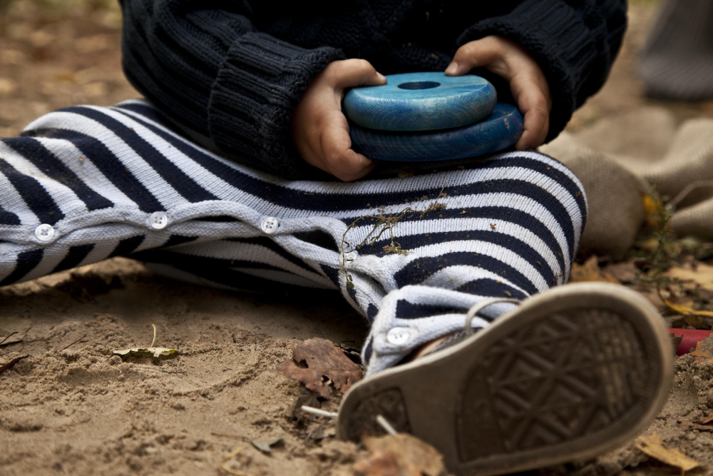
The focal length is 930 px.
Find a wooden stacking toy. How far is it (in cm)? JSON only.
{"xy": [431, 118], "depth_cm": 41.2}
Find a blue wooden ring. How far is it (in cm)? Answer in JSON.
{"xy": [442, 140], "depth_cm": 41.8}
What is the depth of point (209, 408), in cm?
37.6
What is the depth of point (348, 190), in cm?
44.6
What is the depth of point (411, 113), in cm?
41.2
